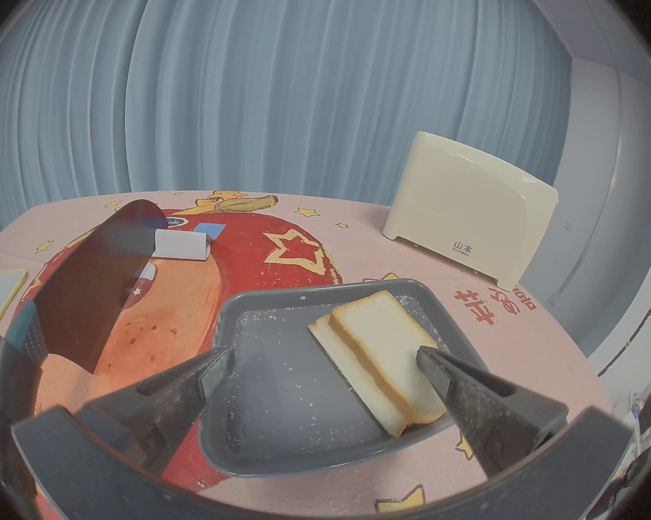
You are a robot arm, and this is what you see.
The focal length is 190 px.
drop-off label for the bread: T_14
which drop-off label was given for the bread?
The bread's drop-off label is T_14.

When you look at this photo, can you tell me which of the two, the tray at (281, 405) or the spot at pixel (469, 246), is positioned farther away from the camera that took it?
I'd go with the spot at pixel (469, 246).

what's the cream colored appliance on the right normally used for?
toasting bread

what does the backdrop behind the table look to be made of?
pleated fabric, like a curtain

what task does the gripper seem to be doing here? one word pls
grasping

